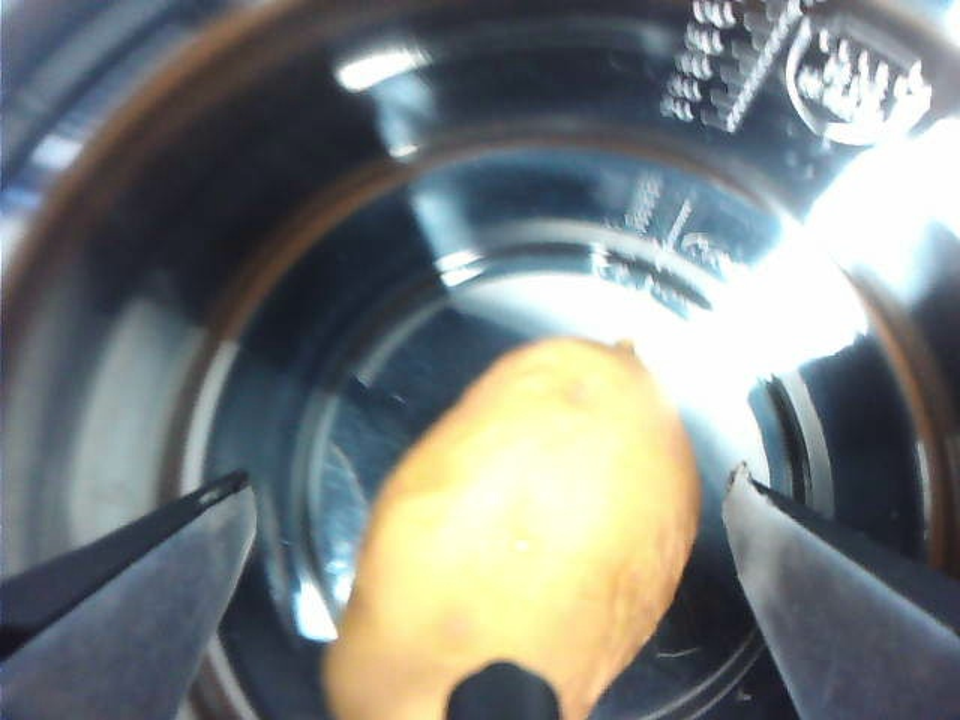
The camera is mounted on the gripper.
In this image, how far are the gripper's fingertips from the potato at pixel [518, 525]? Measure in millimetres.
20 mm.
